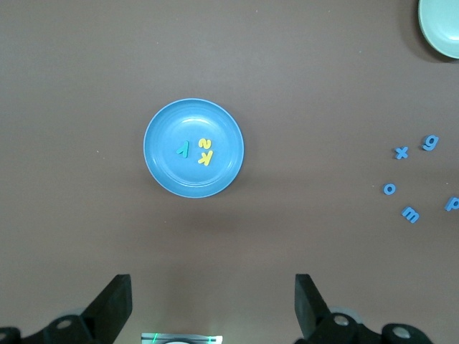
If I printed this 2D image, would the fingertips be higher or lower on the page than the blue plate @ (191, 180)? lower
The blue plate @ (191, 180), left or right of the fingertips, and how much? left 7.5 cm
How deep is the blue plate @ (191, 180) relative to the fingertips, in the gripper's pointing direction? 41.7 cm
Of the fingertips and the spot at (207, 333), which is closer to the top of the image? the fingertips
